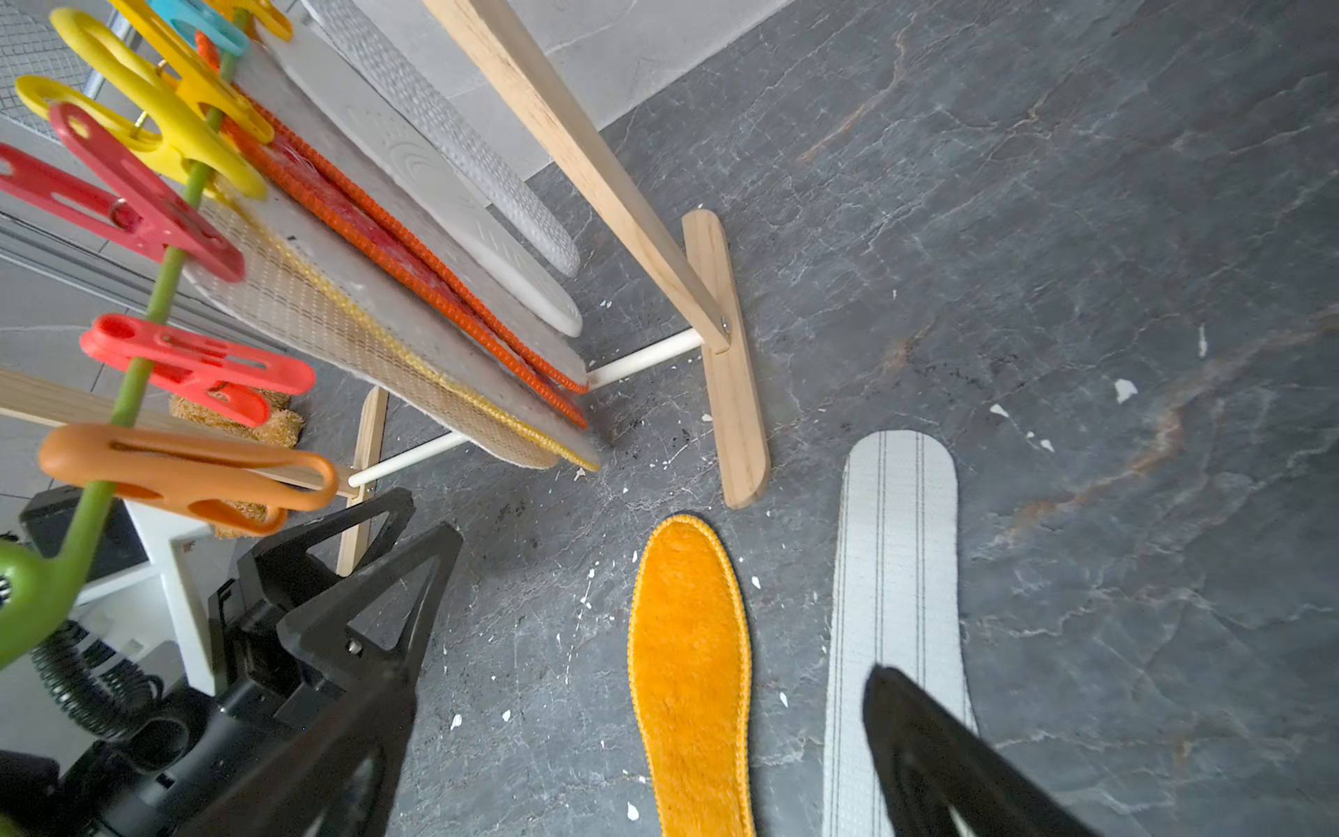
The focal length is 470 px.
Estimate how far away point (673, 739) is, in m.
0.265
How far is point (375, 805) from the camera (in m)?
0.082
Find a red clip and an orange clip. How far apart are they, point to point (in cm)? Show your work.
Red clip: pixel (211, 370), depth ≈ 13.9 cm
Orange clip: pixel (169, 472), depth ≈ 11.9 cm
Offset in the image plane ≈ 2.7 cm
Depth offset = 13.9 − 11.9 = 2.0 cm
Distance = √(offset in the image plane² + depth offset²) = √(2.7² + 2.0²) = 3.4 cm
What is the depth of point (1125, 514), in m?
0.207
